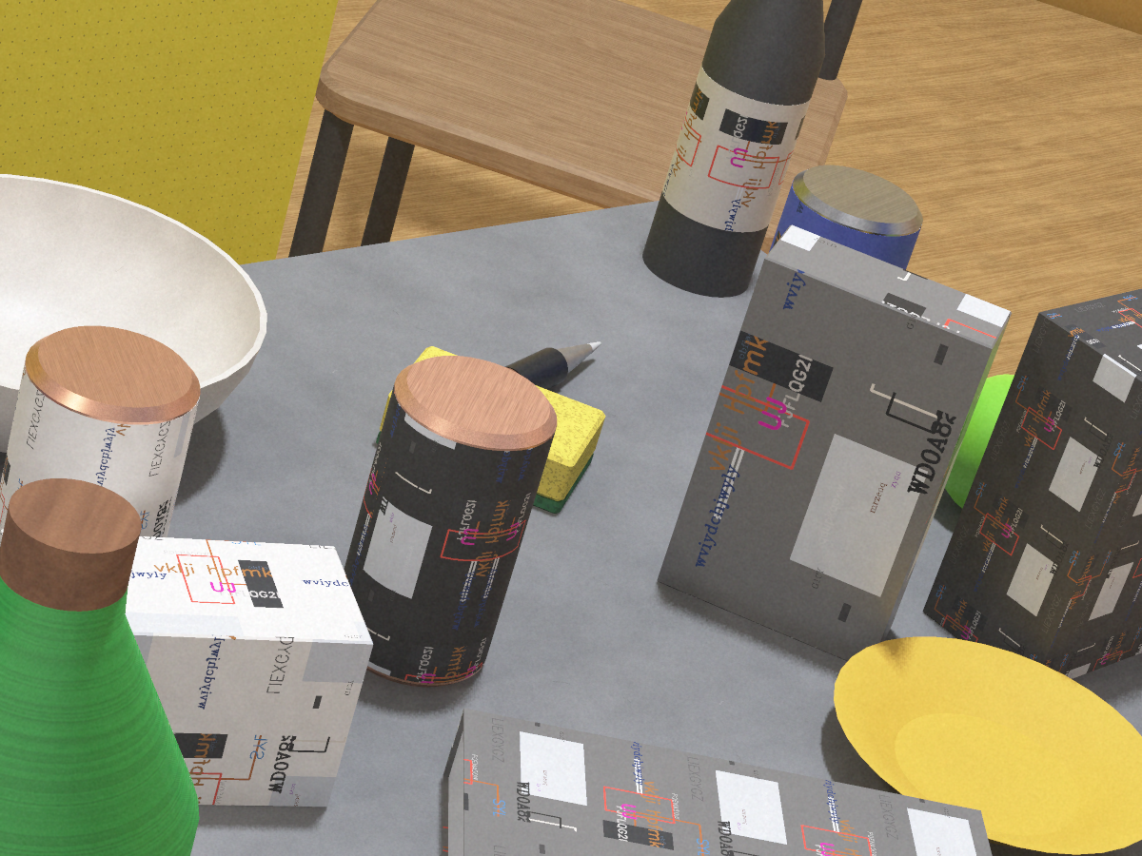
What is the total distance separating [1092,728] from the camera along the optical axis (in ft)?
4.178

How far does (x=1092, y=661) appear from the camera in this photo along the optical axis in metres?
1.337

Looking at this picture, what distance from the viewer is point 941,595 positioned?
1.339 m

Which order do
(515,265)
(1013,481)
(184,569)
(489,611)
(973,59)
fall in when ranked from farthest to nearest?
1. (973,59)
2. (515,265)
3. (1013,481)
4. (489,611)
5. (184,569)

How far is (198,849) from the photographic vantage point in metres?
1.070

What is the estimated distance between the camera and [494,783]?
43.09 inches

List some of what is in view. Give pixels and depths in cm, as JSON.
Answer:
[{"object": "box", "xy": [831, 443], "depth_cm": 125.6}]

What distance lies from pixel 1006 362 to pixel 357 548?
2394 mm

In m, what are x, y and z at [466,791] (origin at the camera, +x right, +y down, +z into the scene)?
(-0.038, 0.134, 1.085)

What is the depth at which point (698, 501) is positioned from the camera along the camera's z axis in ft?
4.225

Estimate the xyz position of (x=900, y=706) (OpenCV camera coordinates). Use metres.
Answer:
(0.141, 0.119, 1.262)

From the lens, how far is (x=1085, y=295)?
12.224 ft

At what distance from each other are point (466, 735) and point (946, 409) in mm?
259

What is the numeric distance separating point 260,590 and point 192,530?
17.3cm

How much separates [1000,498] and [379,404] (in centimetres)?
29.3

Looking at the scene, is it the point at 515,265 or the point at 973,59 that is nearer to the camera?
the point at 515,265

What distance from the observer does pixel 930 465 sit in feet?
4.084

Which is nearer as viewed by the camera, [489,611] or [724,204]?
[489,611]
